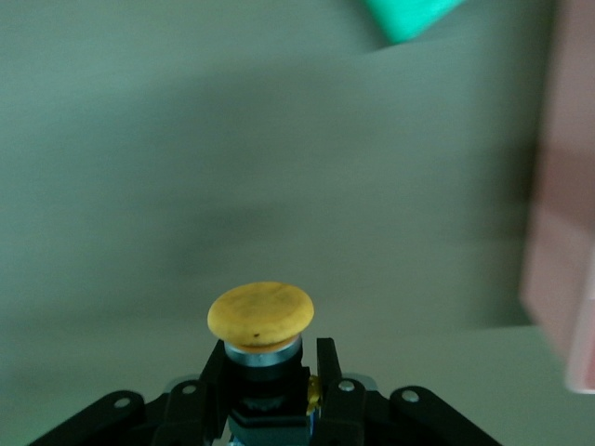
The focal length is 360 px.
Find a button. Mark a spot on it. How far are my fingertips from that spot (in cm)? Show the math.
Where the fingertips would meet: at (276, 355), depth ≈ 16.4 cm
Button: at (260, 314), depth ≈ 12.5 cm
Forward = object depth - fingertip depth = 12.5 - 16.4 = -3.9 cm
Right of the fingertips ≈ -0.3 cm
Down from the fingertips ≈ -2.9 cm
Total distance = √(forward² + right² + down²) = √((-3.9)² + (-0.3)² + (-2.9)²) = 4.9 cm
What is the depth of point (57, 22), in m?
0.28
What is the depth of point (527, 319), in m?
0.37
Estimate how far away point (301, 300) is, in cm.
13.3
